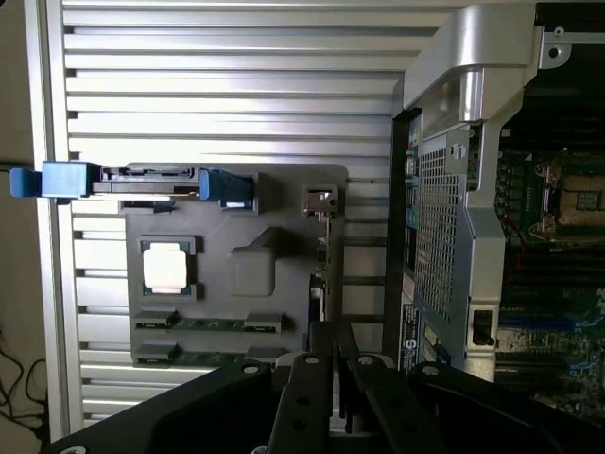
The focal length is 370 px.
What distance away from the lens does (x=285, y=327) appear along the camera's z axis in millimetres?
376

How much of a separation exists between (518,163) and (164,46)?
0.351 m

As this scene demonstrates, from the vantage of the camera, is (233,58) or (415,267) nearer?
(415,267)

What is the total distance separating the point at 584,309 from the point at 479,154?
0.814ft

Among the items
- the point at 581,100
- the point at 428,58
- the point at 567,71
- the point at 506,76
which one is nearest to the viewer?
the point at 506,76

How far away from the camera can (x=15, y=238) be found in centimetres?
127.4

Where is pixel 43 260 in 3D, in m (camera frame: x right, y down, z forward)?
(-0.271, 0.031, 0.385)

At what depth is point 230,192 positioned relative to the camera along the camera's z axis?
0.250m

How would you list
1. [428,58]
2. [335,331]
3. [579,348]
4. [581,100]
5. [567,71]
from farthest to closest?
[579,348] → [581,100] → [567,71] → [428,58] → [335,331]

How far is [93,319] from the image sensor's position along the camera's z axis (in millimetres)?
390

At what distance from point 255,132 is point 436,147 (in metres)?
0.178

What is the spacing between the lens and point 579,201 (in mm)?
336

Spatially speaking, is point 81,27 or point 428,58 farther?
point 81,27

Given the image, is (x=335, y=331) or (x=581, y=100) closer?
(x=335, y=331)

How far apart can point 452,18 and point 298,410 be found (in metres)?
0.205

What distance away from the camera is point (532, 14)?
181 millimetres

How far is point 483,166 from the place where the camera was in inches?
8.13

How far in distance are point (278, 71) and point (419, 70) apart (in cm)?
15.0

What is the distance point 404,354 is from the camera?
1.190ft

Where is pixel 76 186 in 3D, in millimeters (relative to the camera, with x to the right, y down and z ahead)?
(-128, -25, 209)

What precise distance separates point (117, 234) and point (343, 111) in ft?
0.849

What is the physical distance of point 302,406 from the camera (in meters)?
0.083

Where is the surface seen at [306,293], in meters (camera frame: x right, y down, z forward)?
(0.005, 0.062, 0.373)
